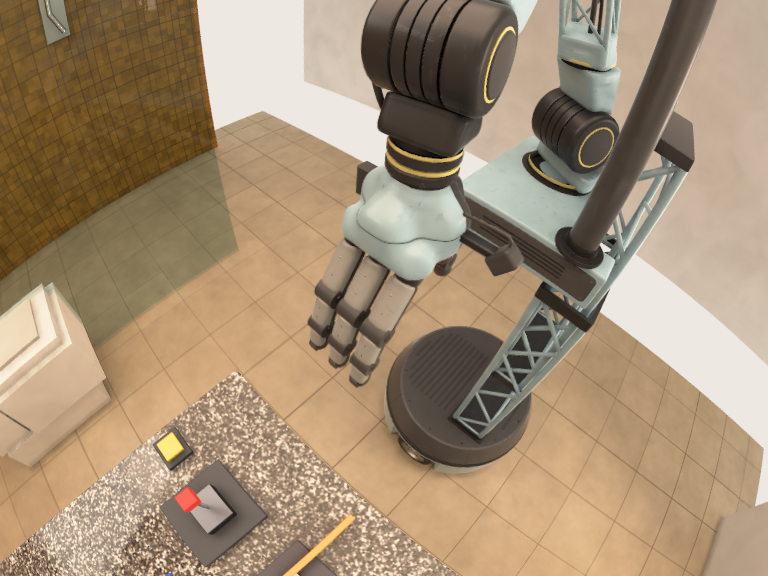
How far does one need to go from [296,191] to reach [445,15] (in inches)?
97.98

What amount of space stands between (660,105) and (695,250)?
8.587ft

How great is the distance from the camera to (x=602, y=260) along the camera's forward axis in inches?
20.59

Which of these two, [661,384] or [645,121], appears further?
[661,384]

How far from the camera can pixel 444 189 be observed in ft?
0.908

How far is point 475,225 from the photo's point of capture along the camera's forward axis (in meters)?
0.636

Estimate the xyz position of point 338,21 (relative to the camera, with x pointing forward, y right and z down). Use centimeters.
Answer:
(307.4, -45.9, -268.7)

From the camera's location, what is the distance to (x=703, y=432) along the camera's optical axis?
1.539 m

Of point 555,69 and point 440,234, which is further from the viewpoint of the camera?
point 555,69

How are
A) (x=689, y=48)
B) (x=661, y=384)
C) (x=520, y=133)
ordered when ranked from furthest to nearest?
(x=520, y=133), (x=661, y=384), (x=689, y=48)

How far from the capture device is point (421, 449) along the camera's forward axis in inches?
50.13

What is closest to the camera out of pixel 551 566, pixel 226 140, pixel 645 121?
pixel 645 121

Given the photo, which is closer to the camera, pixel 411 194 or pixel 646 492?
pixel 411 194

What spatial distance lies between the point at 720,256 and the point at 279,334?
2.990 m

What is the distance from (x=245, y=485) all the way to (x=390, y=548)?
289 mm

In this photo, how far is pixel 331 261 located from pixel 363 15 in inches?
141.01

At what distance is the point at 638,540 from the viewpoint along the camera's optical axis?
1189mm

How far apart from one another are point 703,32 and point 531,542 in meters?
1.703

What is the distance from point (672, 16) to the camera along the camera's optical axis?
24.7cm

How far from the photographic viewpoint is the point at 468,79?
0.588 feet

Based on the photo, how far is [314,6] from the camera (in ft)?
10.237

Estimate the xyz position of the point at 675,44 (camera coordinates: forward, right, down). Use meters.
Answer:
(0.262, 0.327, -0.273)

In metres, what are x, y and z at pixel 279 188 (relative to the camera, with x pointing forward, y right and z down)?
(2.522, -0.745, -0.709)
